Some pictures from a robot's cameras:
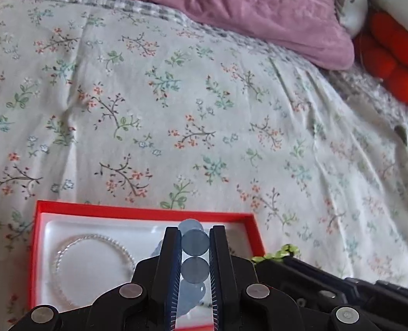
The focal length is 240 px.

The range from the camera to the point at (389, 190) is 432 millimeters.
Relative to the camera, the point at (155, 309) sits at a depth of 74 millimeters.
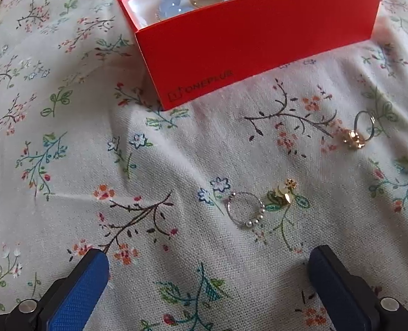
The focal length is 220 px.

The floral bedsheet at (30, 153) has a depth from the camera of 153 millimeters.
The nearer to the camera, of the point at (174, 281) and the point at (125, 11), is the point at (174, 281).
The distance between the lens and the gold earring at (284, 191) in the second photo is 122 millimeters.
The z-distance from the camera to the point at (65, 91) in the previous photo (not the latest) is 299 millimeters.
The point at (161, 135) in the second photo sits 144 millimeters from the camera.
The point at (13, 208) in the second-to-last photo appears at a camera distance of 208 millimeters.
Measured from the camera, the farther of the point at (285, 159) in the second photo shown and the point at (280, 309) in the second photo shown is the point at (285, 159) in the second photo shown.
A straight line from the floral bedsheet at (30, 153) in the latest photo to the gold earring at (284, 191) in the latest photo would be 162 millimeters long.
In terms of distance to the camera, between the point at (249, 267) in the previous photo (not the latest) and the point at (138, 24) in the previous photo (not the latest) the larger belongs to the point at (138, 24) in the previous photo (not the latest).
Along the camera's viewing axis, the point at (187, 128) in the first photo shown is 347 millimeters out.
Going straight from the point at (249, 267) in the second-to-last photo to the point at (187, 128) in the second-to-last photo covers 267 millimeters.
